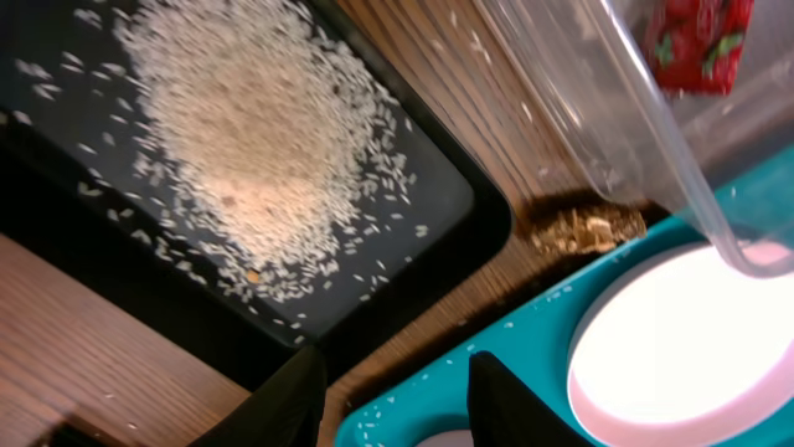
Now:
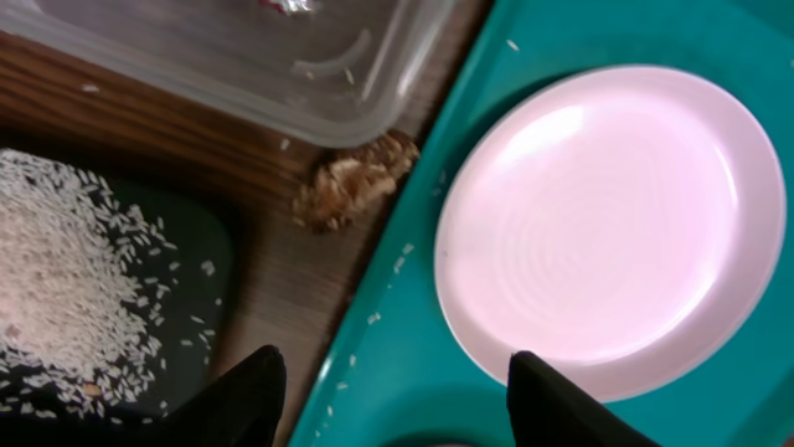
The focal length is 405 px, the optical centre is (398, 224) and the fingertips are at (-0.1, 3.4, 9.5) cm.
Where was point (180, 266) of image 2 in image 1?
[401, 218]
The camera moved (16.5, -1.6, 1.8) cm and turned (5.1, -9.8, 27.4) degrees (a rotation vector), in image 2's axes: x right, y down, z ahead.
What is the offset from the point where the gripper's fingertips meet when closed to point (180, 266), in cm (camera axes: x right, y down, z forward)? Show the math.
In image 1: (401, 218)
Lens distortion: small
Without the rotation = (401, 218) rotated by (-5.1, 9.8, -27.4) degrees = (474, 236)
Shift in x = 474 − 180 = 294 px
Pixels from centre = 474 − 398 = 76 px
Depth = (focal length × move right − pixels from centre × move ahead) / shift = (405 × 16.5 − 76 × 1.8) / 294 = (6682.5 − 136.8) / 294 = 6545.7 / 294 = 22.3 cm
Right of the camera ≈ -12.2 cm
Down from the camera ≈ 2.3 cm
Offset = (right, down, depth) − fingertips = (-12.2, 2.3, 22.3) − (-0.1, 3.4, 9.5) = (-12.1, -1.1, 12.8) cm
Is that point where the fingertips would close? no
